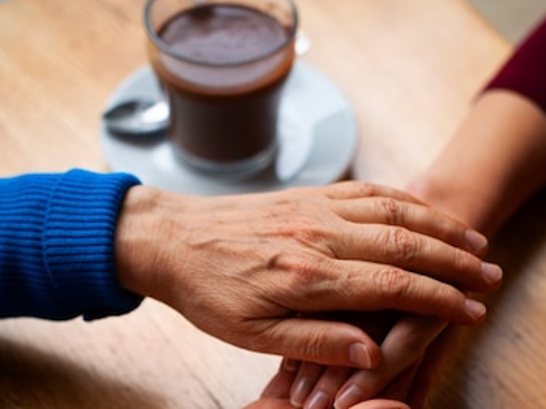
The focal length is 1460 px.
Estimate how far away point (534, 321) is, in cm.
74.3
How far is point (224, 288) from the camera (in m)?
0.702
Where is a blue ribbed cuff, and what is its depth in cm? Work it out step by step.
Location: (87, 243)
Endpoints: (81, 170), (91, 319)
Span in the image = √((91 - 81)² + (319 - 170)²) = 149 px
True span ≈ 7.3 cm
Depth = focal length × true span / span in the image = 1460 × 7.3 / 149 = 71.5 cm
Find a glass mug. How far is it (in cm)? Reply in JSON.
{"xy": [221, 64], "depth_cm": 74.3}
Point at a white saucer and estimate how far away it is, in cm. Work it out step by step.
Location: (297, 139)
Endpoints: (105, 151), (357, 129)
Span in the image = √((357 - 105)² + (151 - 129)²) = 253 px
True span ≈ 13.9 cm
Depth = focal length × true span / span in the image = 1460 × 13.9 / 253 = 80.2 cm
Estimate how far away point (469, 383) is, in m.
0.720
